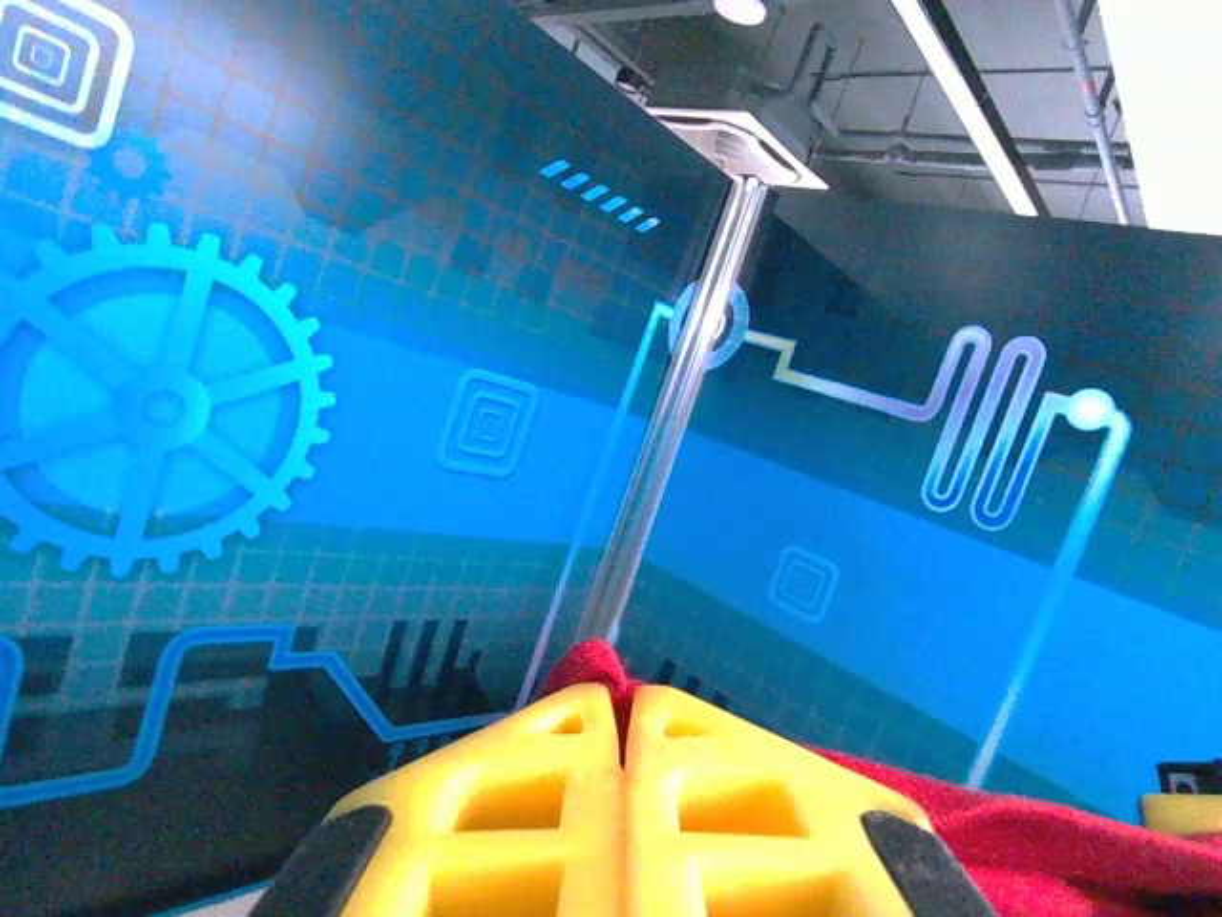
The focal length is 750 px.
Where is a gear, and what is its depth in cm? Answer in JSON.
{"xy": [159, 415], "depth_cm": 59.4}
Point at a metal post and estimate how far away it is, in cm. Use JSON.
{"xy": [739, 218], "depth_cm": 98.7}
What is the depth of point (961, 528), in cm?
77.3
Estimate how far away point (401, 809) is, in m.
0.06
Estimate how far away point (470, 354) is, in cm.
78.9
